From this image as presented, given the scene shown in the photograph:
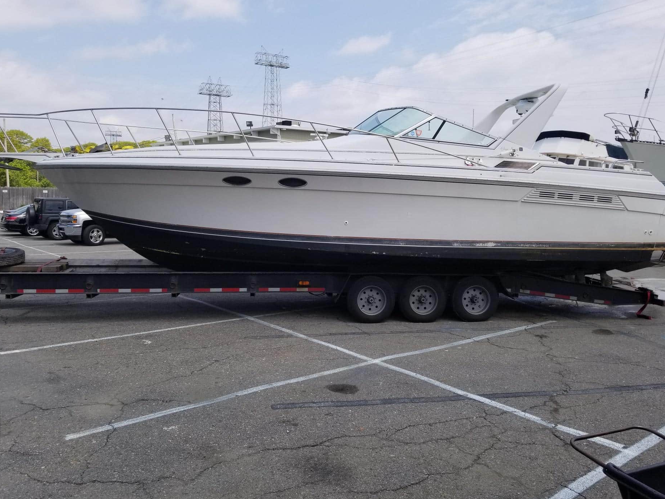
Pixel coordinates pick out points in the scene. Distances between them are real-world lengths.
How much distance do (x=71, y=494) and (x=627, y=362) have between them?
5829mm

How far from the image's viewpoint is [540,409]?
190 inches

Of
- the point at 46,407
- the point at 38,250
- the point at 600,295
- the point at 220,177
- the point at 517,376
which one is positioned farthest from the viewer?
the point at 38,250

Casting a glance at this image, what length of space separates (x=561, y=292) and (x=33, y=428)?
704 centimetres

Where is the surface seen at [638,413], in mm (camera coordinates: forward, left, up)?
(4820, -2657, -1426)

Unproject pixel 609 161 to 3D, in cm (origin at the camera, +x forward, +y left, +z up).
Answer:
(902, -453, 144)

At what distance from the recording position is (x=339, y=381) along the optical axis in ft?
17.6

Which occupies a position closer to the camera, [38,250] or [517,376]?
[517,376]

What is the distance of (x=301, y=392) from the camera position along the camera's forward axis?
505 cm

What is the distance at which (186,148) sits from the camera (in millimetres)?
7633

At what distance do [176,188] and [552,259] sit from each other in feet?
17.7

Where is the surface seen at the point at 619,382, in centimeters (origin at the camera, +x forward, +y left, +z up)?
(567, -293, -135)

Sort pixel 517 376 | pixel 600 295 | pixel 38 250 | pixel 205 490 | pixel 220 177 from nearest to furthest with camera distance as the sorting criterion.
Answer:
pixel 205 490, pixel 517 376, pixel 220 177, pixel 600 295, pixel 38 250

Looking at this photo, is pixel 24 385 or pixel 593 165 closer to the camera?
pixel 24 385

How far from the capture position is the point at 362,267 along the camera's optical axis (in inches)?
307

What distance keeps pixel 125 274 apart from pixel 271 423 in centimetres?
381

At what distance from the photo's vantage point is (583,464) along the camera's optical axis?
3911mm

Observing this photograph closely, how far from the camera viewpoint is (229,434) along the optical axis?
4.18 meters

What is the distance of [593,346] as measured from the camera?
711 centimetres

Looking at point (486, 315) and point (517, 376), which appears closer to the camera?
point (517, 376)

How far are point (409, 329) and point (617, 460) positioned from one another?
3.75m

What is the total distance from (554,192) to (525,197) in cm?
49

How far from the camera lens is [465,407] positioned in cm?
481
